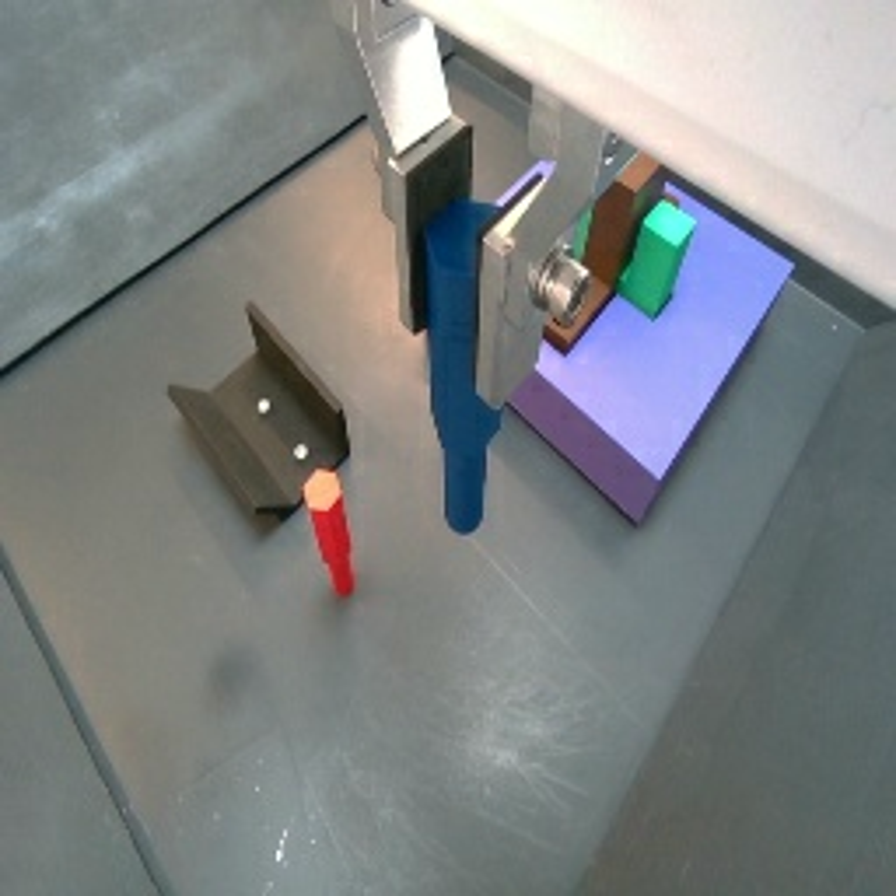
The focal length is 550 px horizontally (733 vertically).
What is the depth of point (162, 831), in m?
0.333
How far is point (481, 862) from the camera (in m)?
0.327
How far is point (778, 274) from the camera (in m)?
0.467
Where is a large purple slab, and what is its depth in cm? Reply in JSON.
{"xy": [624, 407], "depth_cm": 40.6}
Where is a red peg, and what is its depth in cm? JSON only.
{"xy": [323, 502], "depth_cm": 31.7}
